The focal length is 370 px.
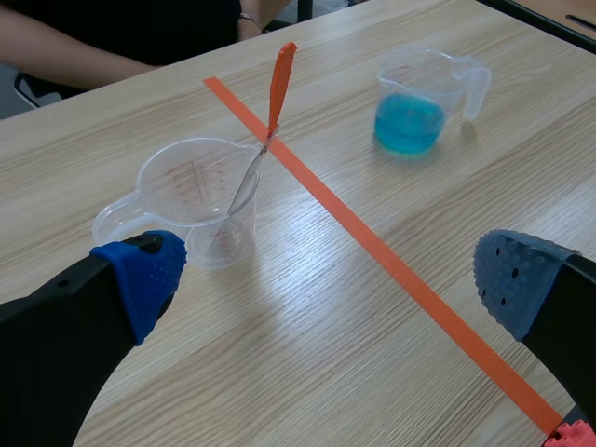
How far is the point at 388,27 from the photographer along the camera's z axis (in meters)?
0.603

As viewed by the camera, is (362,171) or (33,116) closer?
(362,171)

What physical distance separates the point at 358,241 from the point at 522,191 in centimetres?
20.2

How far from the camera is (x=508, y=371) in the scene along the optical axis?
0.287m

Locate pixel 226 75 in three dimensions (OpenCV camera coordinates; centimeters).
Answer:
(-10.3, -21.7, 50.8)

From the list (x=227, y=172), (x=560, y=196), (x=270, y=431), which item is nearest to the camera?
(x=270, y=431)

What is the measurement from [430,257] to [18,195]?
1.382 feet

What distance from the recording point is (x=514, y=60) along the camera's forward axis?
0.558 meters

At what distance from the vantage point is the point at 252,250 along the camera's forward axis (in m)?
0.345

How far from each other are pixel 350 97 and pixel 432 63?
0.115 meters

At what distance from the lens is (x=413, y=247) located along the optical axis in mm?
353

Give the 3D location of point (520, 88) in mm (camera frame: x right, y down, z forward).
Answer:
(312, -202, 514)

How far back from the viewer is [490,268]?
0.330ft

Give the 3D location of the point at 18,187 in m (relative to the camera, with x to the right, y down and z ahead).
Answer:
(-0.297, -0.046, 0.380)

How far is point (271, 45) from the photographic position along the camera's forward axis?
1.835ft

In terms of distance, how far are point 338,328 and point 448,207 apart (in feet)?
0.595

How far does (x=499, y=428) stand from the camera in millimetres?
264

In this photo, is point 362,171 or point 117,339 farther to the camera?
point 362,171

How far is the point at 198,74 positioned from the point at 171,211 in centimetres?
27.5

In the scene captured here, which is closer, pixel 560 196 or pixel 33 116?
pixel 560 196

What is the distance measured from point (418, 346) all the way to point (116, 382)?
0.776 ft

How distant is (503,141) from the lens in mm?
448

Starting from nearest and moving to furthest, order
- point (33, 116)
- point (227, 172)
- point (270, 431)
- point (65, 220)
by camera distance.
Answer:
point (270, 431), point (227, 172), point (65, 220), point (33, 116)
